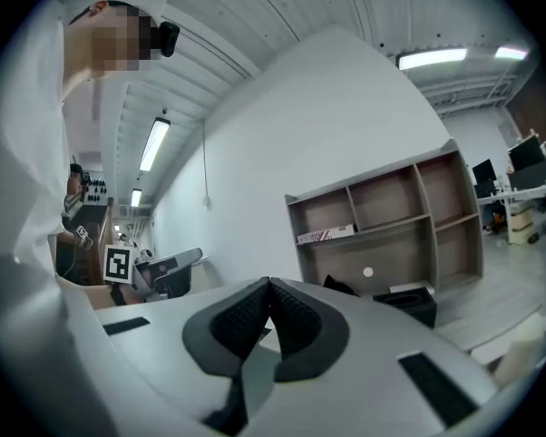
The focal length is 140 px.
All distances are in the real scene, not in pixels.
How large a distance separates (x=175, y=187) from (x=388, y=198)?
288.8 cm

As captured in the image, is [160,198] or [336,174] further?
[160,198]

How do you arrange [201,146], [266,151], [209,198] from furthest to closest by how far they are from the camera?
[201,146], [209,198], [266,151]

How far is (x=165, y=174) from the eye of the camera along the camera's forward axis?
8.688 ft

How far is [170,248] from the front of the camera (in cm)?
237.7

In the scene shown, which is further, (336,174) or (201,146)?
(201,146)

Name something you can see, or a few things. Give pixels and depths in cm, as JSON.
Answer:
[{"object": "book", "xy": [327, 232], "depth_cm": 56.5}]

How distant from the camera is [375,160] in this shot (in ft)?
1.915

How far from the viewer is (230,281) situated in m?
1.240

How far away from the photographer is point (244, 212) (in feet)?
3.644

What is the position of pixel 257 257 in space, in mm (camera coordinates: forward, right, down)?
(1042, -123, 301)

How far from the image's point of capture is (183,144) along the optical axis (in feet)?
6.526

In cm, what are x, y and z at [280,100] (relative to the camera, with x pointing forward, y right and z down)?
(89.1, 6.7, -95.0)

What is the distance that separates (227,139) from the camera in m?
1.263

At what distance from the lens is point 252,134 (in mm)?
1057

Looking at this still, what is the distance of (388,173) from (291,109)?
80.0 cm

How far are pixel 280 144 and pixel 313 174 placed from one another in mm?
346

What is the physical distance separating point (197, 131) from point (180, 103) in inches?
19.93
